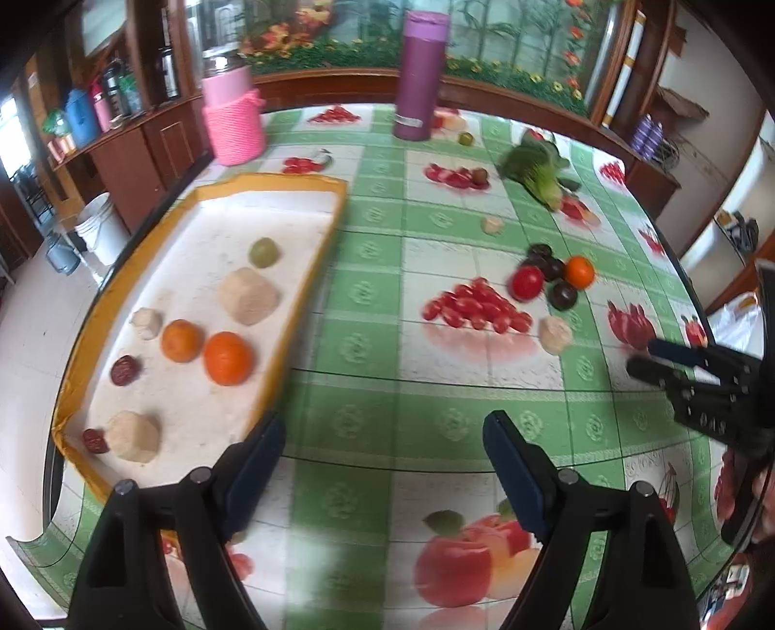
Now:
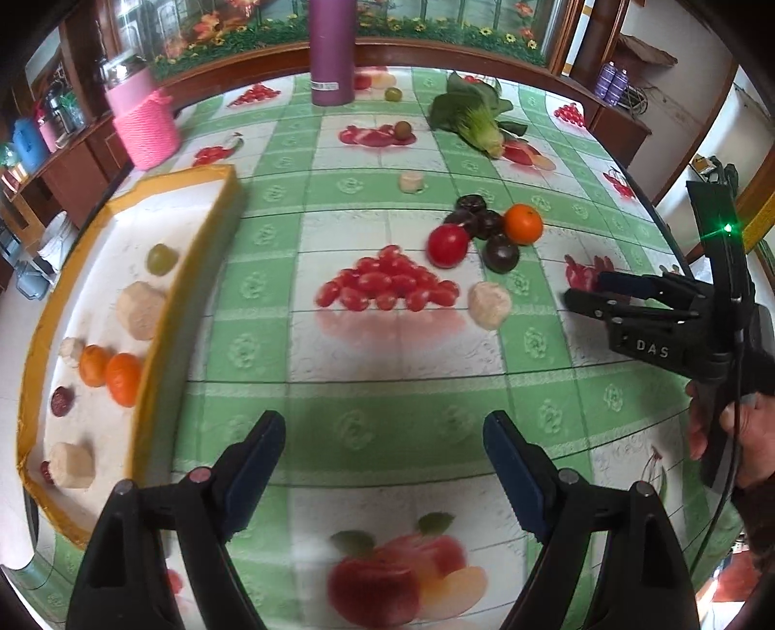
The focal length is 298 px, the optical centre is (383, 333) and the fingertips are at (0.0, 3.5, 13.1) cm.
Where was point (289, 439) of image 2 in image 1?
[396, 428]
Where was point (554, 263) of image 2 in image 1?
[599, 306]
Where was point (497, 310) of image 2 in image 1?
[562, 339]
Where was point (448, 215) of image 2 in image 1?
[524, 258]
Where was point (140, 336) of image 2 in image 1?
[242, 319]
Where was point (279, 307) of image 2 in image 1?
[389, 315]
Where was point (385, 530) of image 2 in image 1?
[472, 511]
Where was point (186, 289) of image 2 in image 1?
[311, 285]
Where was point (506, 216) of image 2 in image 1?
[568, 264]
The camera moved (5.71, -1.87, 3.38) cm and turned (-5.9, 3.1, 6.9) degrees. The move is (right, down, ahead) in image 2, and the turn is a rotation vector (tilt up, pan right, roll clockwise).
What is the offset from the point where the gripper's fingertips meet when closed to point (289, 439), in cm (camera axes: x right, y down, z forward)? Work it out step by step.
Match in image 1: (396, 428)
Lens distortion: too large to triangulate
Depth ≈ 15.3 cm
Right of the camera ≈ -5.2 cm
Down from the camera ≈ 5.9 cm
From the fingertips = (right, down, depth) - fingertips = (-5.2, 5.9, 15.3) - (0.0, 3.5, 13.1) = (-5.2, 2.4, 2.2) cm
Between the fingers? no
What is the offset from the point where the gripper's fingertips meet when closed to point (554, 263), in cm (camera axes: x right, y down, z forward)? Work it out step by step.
Match in image 1: (599, 306)
Lens distortion: too large to triangulate
Depth ≈ 22.0 cm
Right of the camera ≈ 14.7 cm
Down from the camera ≈ -6.0 cm
From the fingertips = (right, down, depth) - fingertips = (14.7, -6.0, 22.0) - (0.0, 3.5, 13.1) = (14.7, -9.5, 8.9) cm
Between the fingers? no
